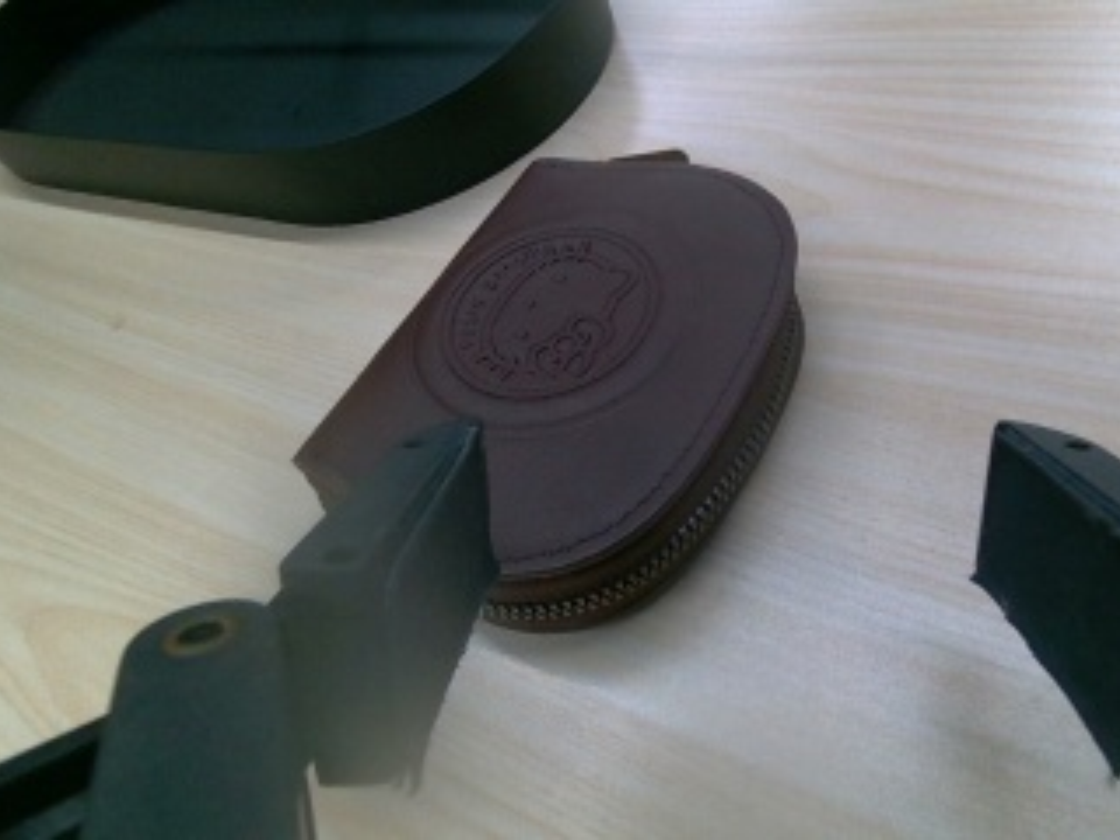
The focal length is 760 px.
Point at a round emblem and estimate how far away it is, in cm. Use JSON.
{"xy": [551, 306], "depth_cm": 16.3}
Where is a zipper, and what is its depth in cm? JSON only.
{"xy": [614, 596], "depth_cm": 13.8}
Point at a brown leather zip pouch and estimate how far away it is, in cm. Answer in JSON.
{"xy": [600, 334], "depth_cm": 15.6}
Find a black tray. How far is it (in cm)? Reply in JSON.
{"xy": [316, 113], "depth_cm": 27.9}
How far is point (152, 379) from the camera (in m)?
0.220
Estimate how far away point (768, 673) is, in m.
0.139
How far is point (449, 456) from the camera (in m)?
0.088
